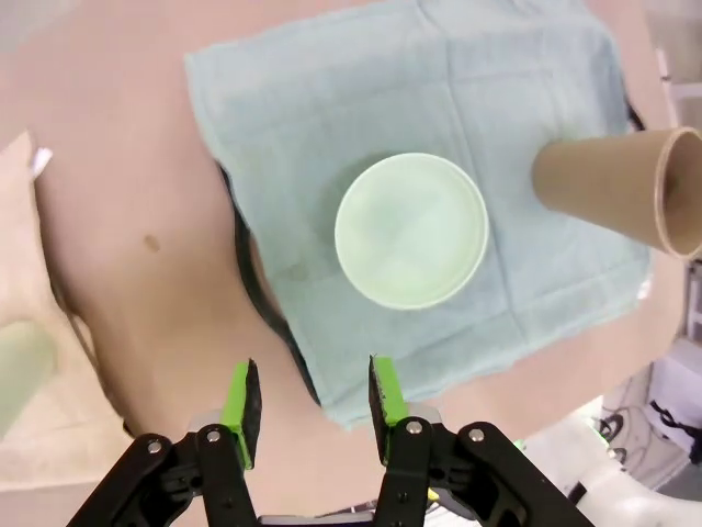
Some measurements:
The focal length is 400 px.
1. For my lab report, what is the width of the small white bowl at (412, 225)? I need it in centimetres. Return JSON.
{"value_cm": 11.5}
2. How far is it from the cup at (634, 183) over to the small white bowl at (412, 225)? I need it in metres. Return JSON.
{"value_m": 0.158}
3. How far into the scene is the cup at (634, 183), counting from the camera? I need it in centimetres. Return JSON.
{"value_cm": 20.1}
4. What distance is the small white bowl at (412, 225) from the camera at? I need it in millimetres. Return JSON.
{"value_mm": 284}
